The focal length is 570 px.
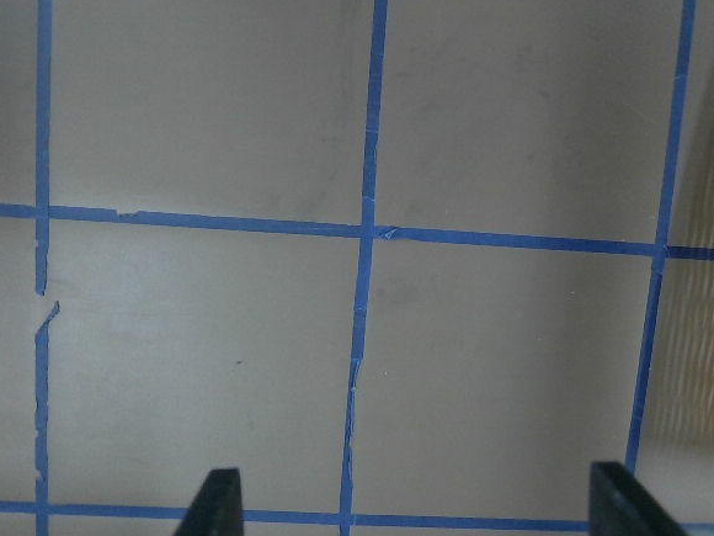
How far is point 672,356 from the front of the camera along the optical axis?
1.543 feet

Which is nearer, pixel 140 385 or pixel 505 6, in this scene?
pixel 505 6

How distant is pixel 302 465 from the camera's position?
47.1 cm

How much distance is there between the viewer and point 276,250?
44.8 cm

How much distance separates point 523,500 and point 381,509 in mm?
122

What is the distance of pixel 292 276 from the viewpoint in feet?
1.480

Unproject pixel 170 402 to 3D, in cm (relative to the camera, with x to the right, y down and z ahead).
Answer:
(-14.9, 10.7, 46.1)

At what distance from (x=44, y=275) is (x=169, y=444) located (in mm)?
164

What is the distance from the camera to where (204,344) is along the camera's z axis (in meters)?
0.456

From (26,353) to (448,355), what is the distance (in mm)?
333

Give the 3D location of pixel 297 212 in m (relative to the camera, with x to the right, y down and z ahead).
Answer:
(-0.046, -0.043, 0.445)

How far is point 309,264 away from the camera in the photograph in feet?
1.477

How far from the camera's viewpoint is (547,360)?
467mm

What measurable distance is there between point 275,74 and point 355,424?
28.2cm

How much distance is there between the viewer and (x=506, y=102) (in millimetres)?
439

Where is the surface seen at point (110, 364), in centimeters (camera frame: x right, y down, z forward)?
(-19.5, 7.6, 45.5)

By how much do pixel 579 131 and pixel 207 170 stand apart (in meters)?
0.289

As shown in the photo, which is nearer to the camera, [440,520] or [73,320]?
[73,320]

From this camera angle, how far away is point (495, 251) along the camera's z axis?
17.88 inches

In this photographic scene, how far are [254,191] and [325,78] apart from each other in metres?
0.101

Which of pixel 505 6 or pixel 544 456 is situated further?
pixel 544 456
